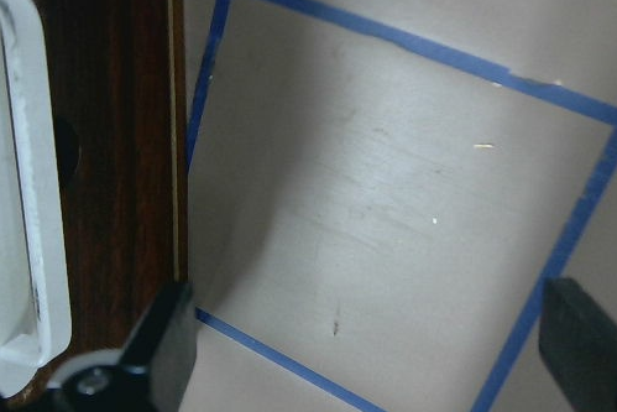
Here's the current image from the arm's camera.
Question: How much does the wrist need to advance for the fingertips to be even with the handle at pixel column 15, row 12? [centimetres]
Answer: Something like 6.4 cm.

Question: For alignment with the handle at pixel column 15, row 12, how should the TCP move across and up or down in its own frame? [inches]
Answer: The gripper should go 4.9 in to the left and 3.0 in up.

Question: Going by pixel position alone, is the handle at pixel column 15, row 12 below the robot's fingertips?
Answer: No.

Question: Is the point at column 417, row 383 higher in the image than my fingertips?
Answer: No.

